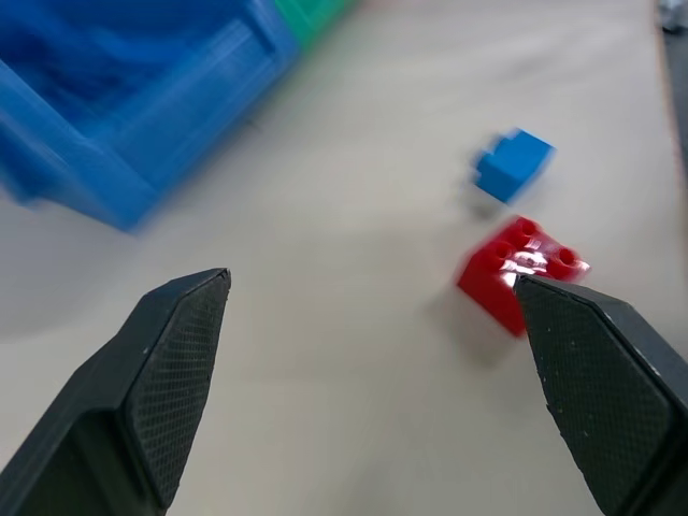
**Okay, and how long is the blue block located at (519, 155)?**
Around 0.035 meters

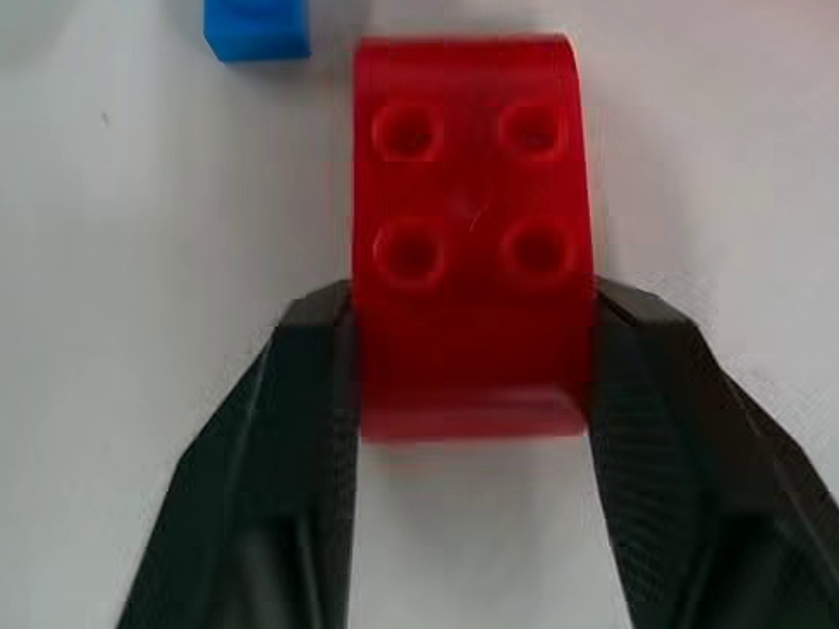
**Okay, and how long is the rounded red block located at (471, 239)?**
Around 0.054 meters

